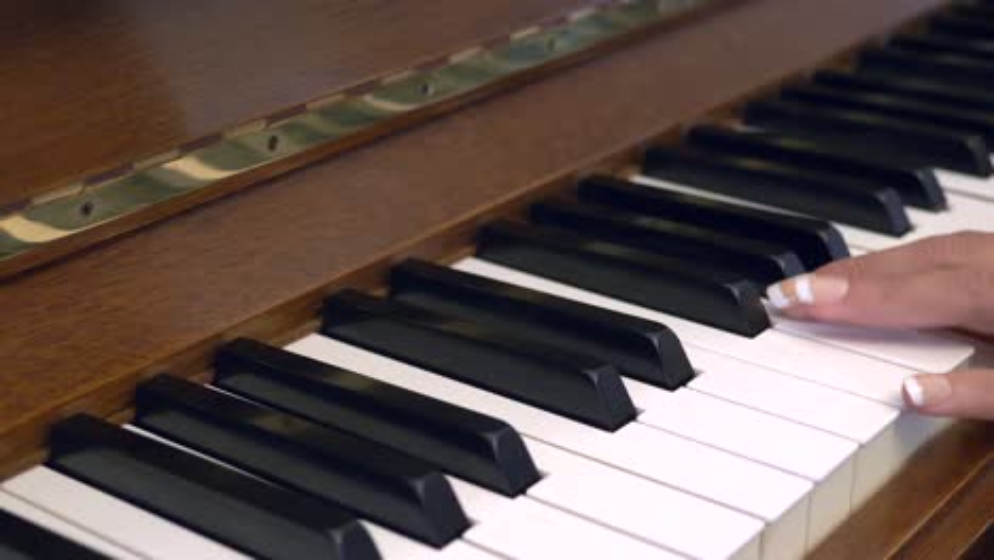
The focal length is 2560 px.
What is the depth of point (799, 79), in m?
0.910
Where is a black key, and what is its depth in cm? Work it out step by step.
Position in the image: (306, 457)
Edge pixels: (141, 393), (468, 520)
Apparent span = √((468 - 141)² + (520 - 393)²) = 351 px
Physical span ≈ 8.5 cm
Distance = focal length × physical span / apparent span = 2560 × 8.5 / 351 = 62.0 cm
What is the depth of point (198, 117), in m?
0.676
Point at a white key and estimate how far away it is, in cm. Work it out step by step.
Position in the image: (778, 361)
Edge pixels: (464, 259), (931, 433)
Apparent span = √((931 - 464)² + (433 - 259)²) = 498 px
Physical span ≈ 13.2 cm
Distance = focal length × physical span / apparent span = 2560 × 13.2 / 498 = 67.9 cm
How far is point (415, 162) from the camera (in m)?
0.743
